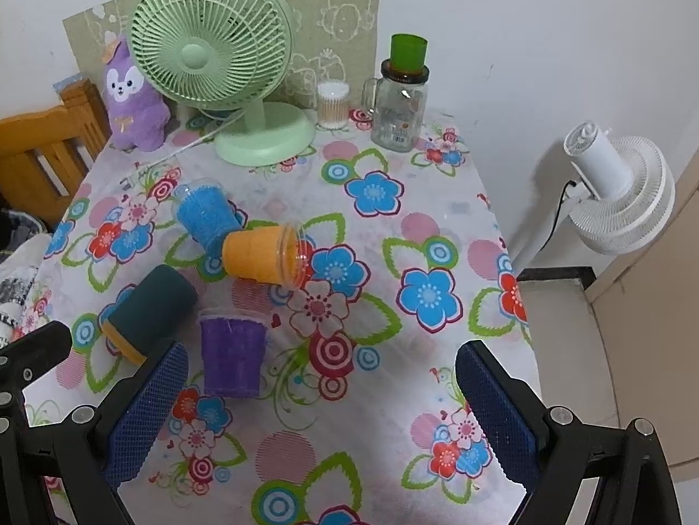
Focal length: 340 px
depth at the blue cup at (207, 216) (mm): 393
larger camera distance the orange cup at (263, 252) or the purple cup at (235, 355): orange cup
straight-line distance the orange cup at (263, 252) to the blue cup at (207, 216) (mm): 97
